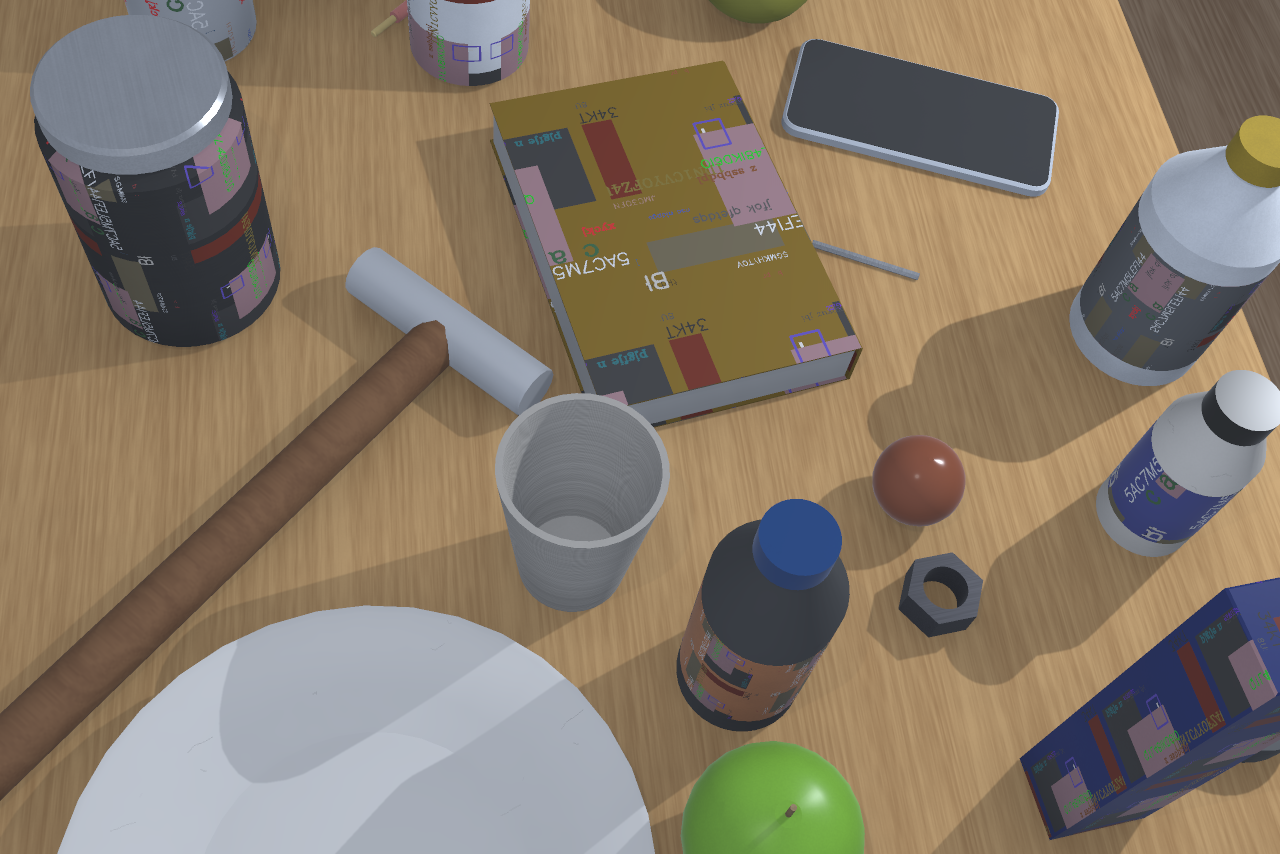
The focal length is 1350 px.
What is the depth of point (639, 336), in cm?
64.7
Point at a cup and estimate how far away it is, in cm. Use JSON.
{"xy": [579, 495], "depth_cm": 61.1}
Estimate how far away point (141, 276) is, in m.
0.598
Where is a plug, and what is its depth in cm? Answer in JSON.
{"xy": [393, 18], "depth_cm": 76.8}
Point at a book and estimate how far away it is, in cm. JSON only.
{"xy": [670, 245], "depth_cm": 67.6}
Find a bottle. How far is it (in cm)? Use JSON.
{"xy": [1184, 259], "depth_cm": 61.5}
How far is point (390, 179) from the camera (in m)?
0.717
